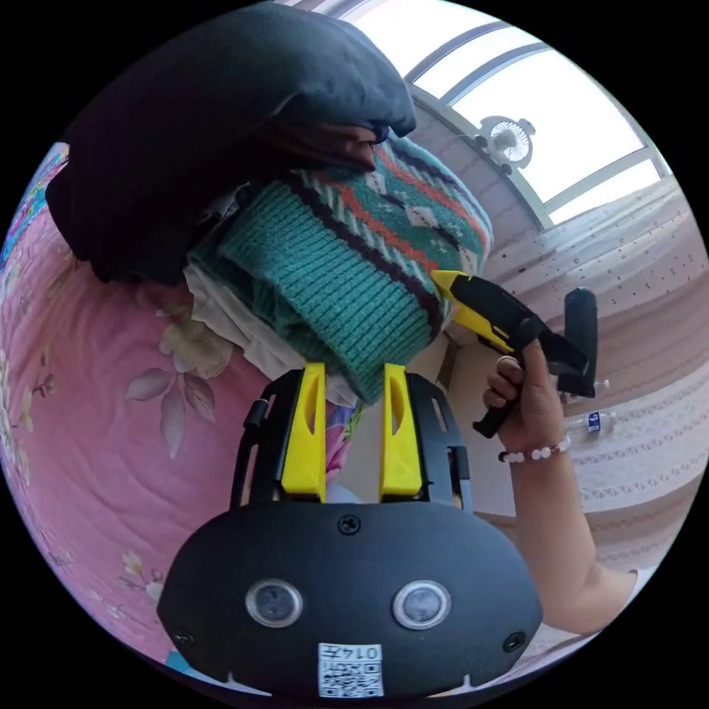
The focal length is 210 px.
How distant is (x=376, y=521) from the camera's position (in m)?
0.04

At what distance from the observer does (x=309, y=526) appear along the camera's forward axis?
43 mm

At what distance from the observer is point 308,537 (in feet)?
0.13
